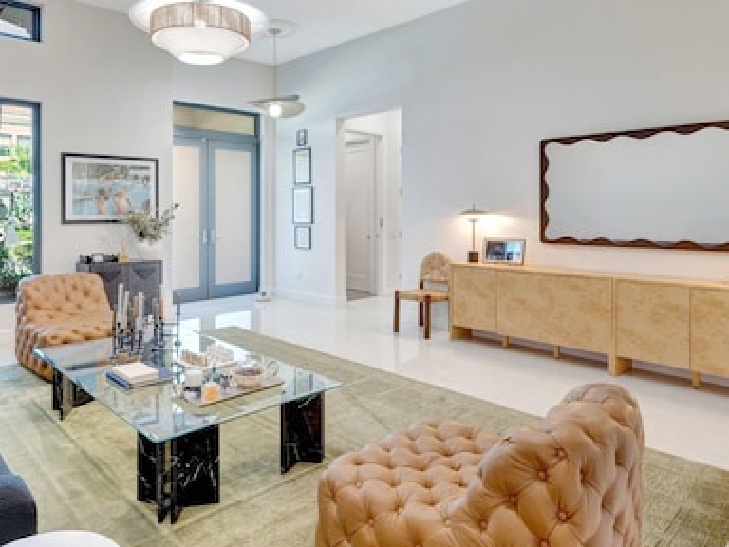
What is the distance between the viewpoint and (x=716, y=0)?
14.6 ft

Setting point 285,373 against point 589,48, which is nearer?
point 285,373

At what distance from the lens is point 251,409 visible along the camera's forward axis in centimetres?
268

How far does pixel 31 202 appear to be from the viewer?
5.53m

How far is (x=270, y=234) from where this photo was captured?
341 inches

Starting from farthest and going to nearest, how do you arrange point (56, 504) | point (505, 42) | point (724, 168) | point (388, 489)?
1. point (505, 42)
2. point (724, 168)
3. point (56, 504)
4. point (388, 489)

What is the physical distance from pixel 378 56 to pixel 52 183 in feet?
13.7

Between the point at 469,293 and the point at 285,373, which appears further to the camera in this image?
the point at 469,293

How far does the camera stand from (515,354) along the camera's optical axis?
551 centimetres

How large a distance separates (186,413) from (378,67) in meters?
5.51

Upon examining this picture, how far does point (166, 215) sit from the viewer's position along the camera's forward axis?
253 inches

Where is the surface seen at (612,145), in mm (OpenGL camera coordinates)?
(2189, 1163, -5082)

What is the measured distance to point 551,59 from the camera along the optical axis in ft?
17.6

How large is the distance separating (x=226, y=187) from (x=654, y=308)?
5.84 meters

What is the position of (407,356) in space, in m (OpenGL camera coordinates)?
(0.37, -0.75, -5.30)

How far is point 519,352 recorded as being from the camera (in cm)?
558

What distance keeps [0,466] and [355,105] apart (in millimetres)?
6155

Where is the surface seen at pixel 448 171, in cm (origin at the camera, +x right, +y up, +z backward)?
(93, 117, -629)

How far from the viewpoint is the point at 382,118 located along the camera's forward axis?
8913 millimetres

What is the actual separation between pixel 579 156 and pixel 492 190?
954 mm

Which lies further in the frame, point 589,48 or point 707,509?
point 589,48

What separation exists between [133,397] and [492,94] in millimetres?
4696

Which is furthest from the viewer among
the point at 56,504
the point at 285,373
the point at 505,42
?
the point at 505,42
